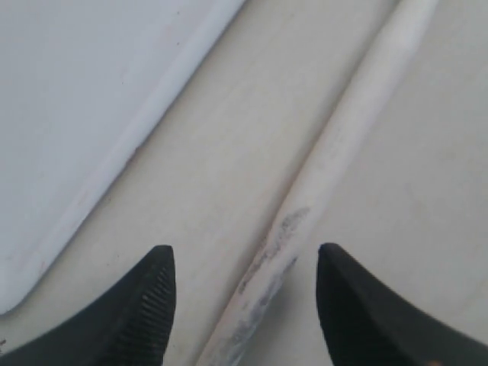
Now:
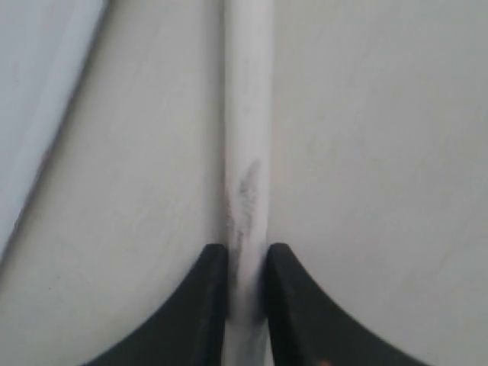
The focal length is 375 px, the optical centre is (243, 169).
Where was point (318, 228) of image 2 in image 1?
[365, 253]
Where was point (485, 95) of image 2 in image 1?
out of view
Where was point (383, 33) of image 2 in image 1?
[455, 96]
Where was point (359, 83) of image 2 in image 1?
[425, 134]
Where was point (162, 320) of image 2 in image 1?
on the gripper
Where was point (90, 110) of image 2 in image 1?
[186, 116]
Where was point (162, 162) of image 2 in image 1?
[238, 171]
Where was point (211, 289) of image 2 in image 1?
on the gripper
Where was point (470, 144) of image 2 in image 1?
out of view
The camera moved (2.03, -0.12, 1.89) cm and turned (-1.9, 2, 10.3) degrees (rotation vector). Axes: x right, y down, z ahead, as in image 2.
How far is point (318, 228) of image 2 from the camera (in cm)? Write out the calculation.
Match in image 1: (365, 253)
Lens distortion: small
Corrected for the turn = (365, 253) rotated by (1.9, -2, -10.3) degrees = (362, 218)
Parallax in x = 362 - 318 = 44 px
Pixels from centre = 362 - 243 = 119 px
Depth = (focal length · move right - pixels from centre · move ahead) / parallax = (375 · 2.03 - 119 · 1.89) / 44 = (761.25 - 224.91) / 44 = 536.34 / 44 = 12.2 cm
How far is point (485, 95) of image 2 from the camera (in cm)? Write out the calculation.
Match in image 1: out of view, so can't triangulate
Depth ≈ 11.2 cm
